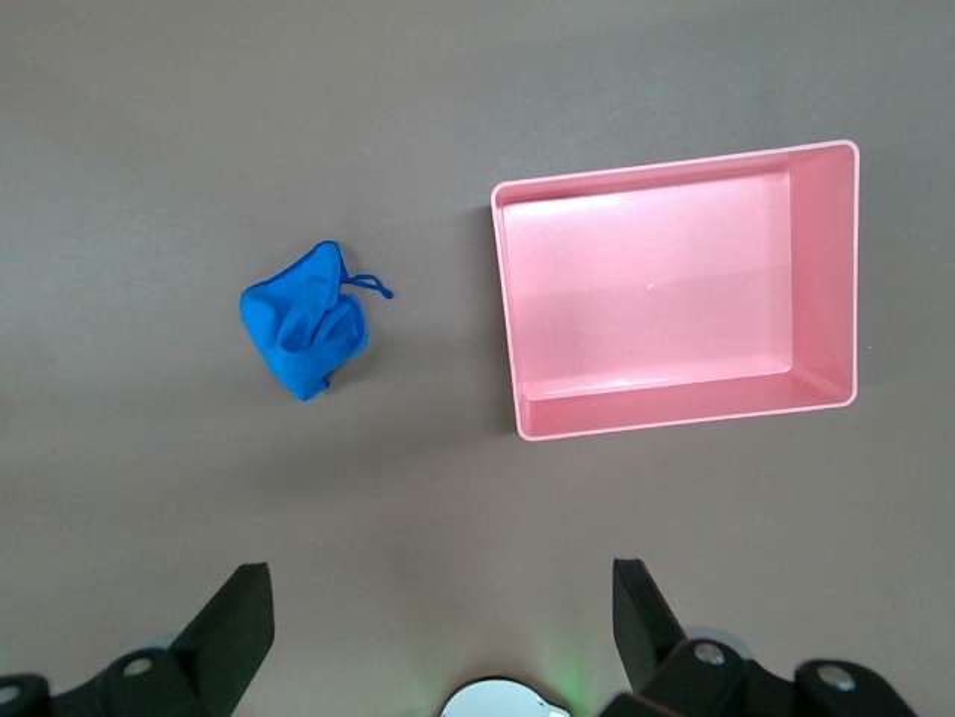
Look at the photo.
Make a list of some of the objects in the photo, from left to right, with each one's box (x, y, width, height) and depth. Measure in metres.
blue drawstring pouch: [240, 240, 154, 160]; 0.581 m
pink plastic bin: [491, 140, 367, 301]; 0.618 m

